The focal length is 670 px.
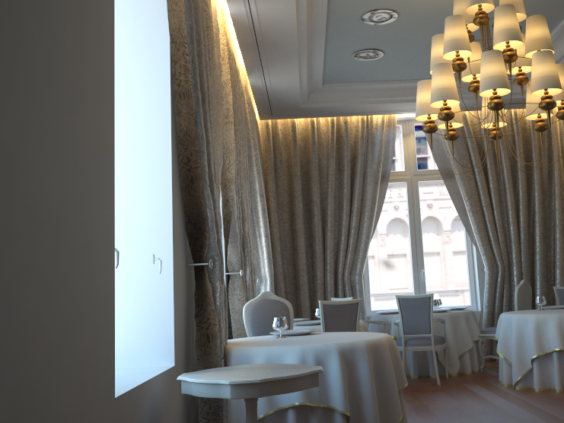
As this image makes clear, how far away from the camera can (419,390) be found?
7890 mm

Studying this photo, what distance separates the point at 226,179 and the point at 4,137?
5080 mm

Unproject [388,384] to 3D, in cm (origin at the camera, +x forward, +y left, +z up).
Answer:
(498, -78, -127)

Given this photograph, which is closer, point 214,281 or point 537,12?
point 214,281

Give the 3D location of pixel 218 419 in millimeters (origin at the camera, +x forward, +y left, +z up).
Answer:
(4702, 428, -1419)

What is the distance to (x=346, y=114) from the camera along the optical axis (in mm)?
10990

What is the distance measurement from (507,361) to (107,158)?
20.2 ft

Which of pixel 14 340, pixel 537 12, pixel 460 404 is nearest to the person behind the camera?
pixel 14 340

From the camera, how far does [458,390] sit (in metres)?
7.72

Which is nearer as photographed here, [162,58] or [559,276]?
[162,58]

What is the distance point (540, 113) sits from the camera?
21.0 ft

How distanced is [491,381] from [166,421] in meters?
5.33

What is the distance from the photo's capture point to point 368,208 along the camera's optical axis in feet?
35.5

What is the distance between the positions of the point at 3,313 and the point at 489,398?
6.11 m

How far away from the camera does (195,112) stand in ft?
15.9

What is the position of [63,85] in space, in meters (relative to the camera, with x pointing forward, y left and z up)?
(2.59, 0.83, 0.48)

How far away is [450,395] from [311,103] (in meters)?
5.00

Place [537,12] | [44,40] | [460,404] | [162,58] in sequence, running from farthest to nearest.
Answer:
[537,12]
[460,404]
[162,58]
[44,40]

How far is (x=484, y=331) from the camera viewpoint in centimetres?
927

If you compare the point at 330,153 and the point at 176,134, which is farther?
the point at 330,153

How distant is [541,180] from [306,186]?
3.87 meters

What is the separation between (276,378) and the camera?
3592 millimetres

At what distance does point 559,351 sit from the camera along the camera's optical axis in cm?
729
